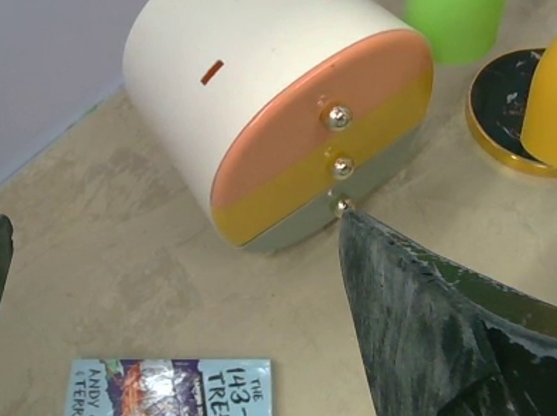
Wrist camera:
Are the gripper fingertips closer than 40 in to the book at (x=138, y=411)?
Yes
